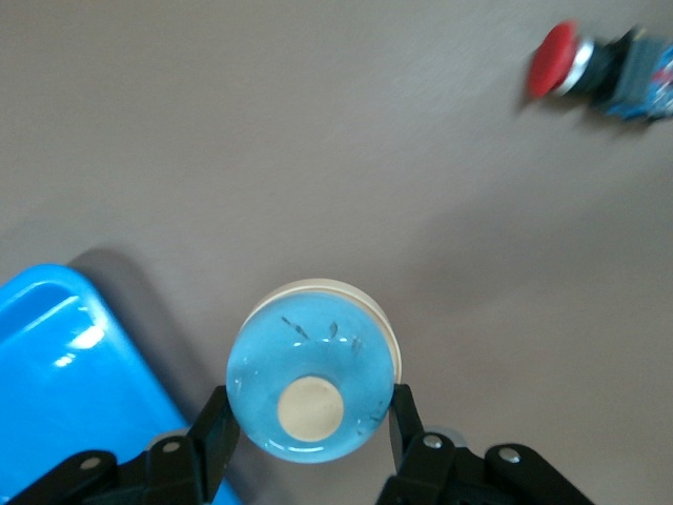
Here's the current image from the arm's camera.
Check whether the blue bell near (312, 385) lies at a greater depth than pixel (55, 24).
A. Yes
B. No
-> B
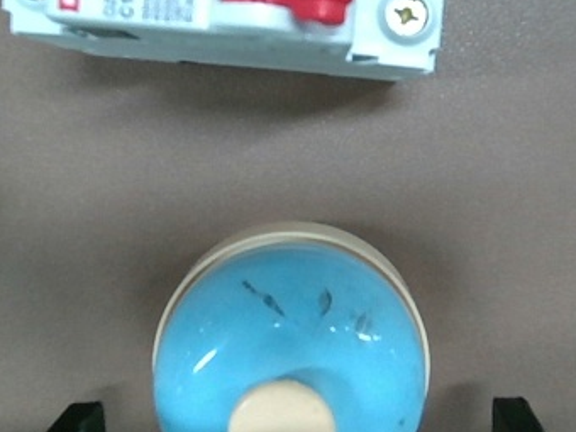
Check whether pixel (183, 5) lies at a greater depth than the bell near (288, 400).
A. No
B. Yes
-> A
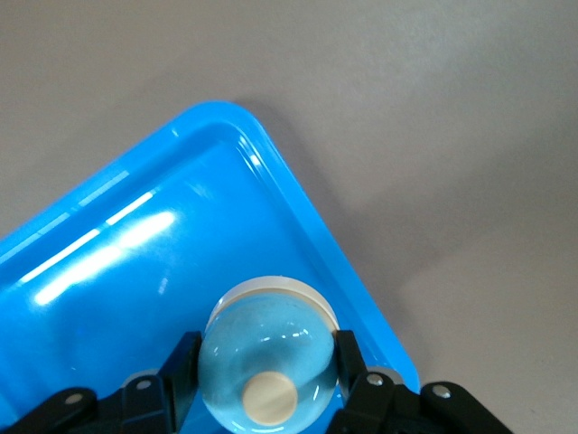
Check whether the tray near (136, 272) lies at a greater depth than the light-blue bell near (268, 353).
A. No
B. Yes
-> B
